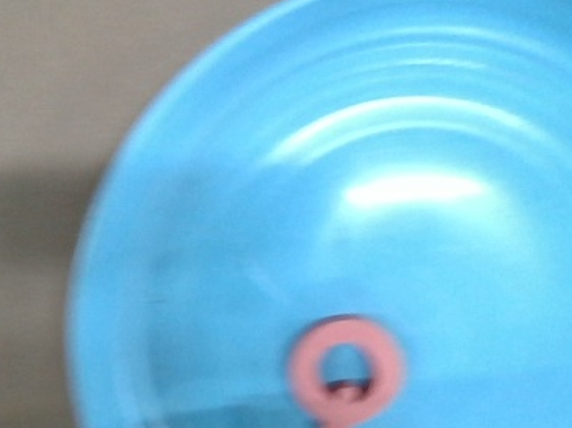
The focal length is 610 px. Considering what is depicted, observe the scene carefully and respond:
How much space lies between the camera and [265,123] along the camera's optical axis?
171mm

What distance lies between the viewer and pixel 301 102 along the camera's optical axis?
0.565ft

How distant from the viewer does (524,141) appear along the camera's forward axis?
18.0 cm

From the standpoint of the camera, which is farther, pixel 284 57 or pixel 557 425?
pixel 557 425

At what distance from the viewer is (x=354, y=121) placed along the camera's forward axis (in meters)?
0.177

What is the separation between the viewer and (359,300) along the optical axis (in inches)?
7.11

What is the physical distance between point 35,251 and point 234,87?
3.05 inches

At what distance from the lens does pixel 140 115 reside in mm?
177

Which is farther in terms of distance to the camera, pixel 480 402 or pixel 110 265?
pixel 480 402

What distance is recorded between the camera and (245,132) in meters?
0.170

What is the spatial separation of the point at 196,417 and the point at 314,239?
6.3cm

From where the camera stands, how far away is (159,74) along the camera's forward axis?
0.177 metres

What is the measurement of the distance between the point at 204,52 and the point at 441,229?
8.6cm

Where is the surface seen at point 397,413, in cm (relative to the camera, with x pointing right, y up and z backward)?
(3.4, -6.1, -18.3)

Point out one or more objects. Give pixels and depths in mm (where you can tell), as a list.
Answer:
- pink ring letter [343, 369]
- blue plate [569, 112]: 178 mm

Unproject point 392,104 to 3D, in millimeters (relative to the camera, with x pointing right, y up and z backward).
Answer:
(30, 31, -177)

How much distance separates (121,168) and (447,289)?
0.330ft
